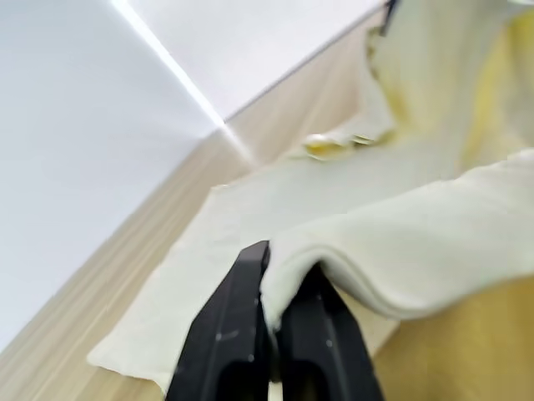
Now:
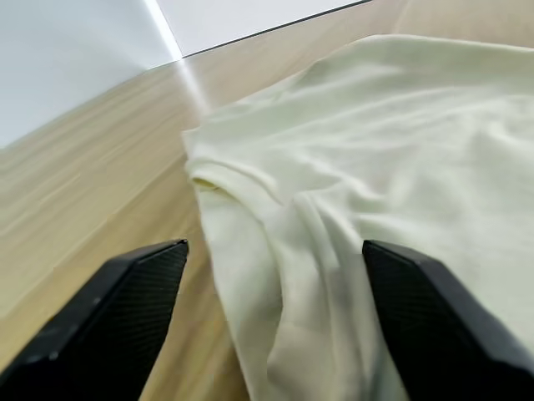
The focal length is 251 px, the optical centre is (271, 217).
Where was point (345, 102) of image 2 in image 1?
[306, 119]
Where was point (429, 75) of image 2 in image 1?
[341, 96]
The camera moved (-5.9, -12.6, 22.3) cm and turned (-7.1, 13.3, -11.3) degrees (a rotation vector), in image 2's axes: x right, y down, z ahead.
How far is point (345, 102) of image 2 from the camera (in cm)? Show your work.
In image 1: (306, 119)
Lens distortion: small
Without the rotation = (306, 119) rotated by (7.1, -13.3, 11.3) degrees = (271, 87)
Disparity in x = 271 − 345 = -74 px
Pixels from centre = 271 − 271 = 0 px
Depth = (focal length × move right − pixels from centre × move ahead) ÷ disparity = (251 × (-5.9) − 0 × 22.3) ÷ (-74) = (-1480.9 − 0) ÷ (-74) = -1480.9 ÷ (-74) = 20.0 cm
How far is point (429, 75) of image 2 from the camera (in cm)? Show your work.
In image 1: (341, 96)
Lens distortion: small
Without the rotation = (341, 96) rotated by (7.1, -13.3, 11.3) degrees = (309, 73)
Disparity in x = 309 − 429 = -120 px
Pixels from centre = 309 − 271 = 38 px
Depth = (focal length × move right − pixels from centre × move ahead) ÷ disparity = (251 × (-5.9) − 38 × 22.3) ÷ (-120) = (-1480.9 − 847.4) ÷ (-120) = -2328.3 ÷ (-120) = 19.4 cm
